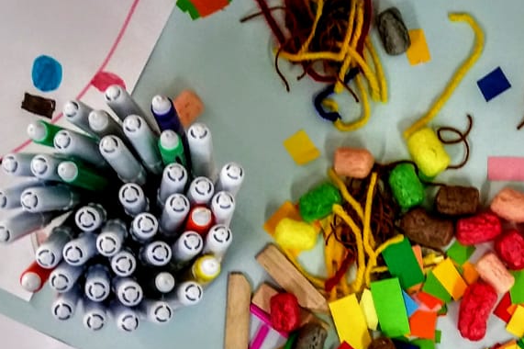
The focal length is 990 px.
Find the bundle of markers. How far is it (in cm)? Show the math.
Pixel: (121, 209)
Endpoints: (4, 169), (227, 245)
Span in the image = √((227 − 4)² + (245 − 169)²) = 236 px
Physical span ≈ 13.9 cm
Distance = focal length × physical span / span in the image = 990 × 13.9 / 236 = 58.3 cm
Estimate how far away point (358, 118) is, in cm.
65.7
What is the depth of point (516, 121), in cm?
65.5
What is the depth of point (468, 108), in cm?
65.4
